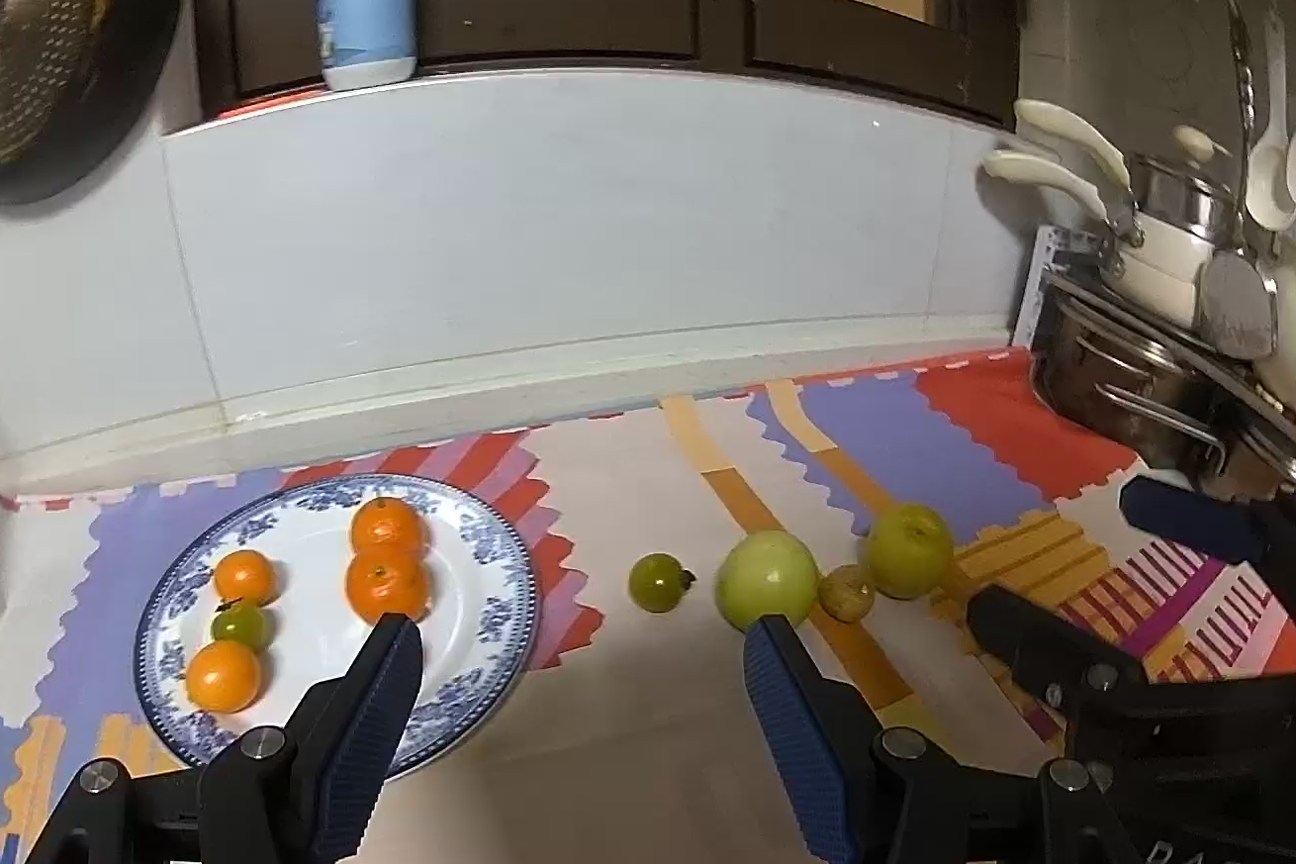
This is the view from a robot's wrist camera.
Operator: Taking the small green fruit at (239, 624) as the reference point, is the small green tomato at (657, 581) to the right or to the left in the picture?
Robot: right
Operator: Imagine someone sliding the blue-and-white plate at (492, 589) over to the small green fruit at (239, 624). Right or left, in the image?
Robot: left
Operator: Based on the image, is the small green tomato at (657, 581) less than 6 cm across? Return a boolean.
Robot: True
